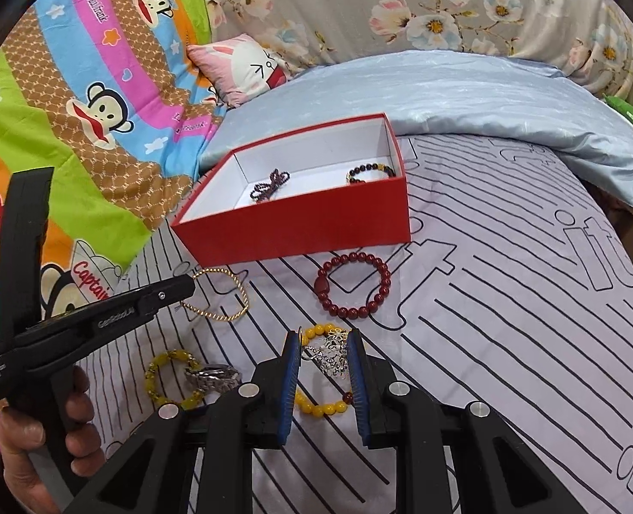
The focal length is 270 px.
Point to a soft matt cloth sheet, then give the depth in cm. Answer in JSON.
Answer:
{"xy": [515, 319], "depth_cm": 14.4}

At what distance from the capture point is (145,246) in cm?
37.8

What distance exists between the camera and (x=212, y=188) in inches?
12.50

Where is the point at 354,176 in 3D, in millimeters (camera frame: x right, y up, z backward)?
(47, 101, -323)

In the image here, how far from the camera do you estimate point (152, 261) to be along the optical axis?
336 millimetres

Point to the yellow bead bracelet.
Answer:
[322,403]

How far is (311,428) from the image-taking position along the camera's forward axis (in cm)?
14.3

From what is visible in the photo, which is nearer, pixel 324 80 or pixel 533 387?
pixel 533 387

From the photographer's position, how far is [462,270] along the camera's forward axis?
18.7 cm

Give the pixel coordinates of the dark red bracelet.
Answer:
[355, 286]

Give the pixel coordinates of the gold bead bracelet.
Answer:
[221, 295]

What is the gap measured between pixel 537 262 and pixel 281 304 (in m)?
0.222

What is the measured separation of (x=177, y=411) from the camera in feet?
0.204

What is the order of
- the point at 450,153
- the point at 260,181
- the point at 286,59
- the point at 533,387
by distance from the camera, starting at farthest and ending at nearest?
the point at 286,59 > the point at 260,181 > the point at 450,153 > the point at 533,387

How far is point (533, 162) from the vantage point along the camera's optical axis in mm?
256

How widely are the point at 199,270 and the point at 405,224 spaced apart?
0.736ft

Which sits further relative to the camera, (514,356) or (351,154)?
(351,154)

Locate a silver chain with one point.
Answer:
(330, 356)

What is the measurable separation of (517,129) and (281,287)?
41.3cm

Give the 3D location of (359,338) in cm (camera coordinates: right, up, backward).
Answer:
(1.8, -3.5, -10.9)

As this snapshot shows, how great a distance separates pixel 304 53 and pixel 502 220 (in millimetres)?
1148

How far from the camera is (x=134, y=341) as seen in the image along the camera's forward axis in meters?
0.241
